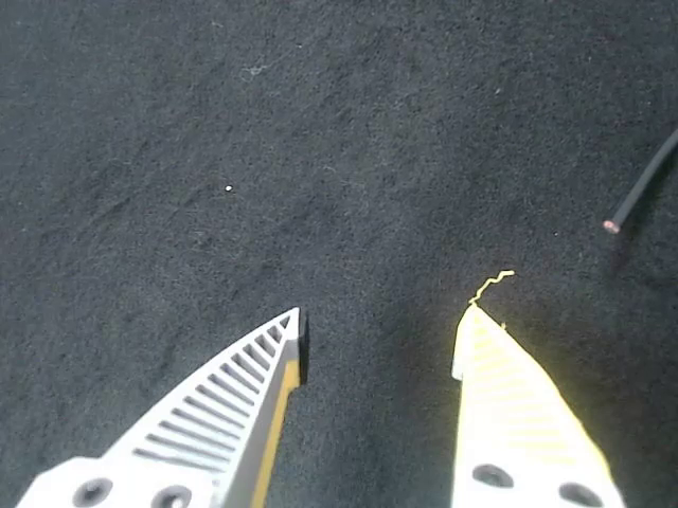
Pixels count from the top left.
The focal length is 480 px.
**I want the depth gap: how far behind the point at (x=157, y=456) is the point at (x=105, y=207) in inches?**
around 4.5 inches

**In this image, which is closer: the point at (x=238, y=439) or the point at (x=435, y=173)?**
the point at (x=238, y=439)

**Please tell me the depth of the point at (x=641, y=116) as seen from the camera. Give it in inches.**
around 6.3 inches

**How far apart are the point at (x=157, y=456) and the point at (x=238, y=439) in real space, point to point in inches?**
around 0.5 inches

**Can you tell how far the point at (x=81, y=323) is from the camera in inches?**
around 7.3 inches

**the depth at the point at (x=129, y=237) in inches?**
around 7.4 inches

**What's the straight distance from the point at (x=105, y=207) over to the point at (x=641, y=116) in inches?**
around 7.8 inches

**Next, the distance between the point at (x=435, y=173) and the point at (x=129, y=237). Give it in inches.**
around 4.7 inches

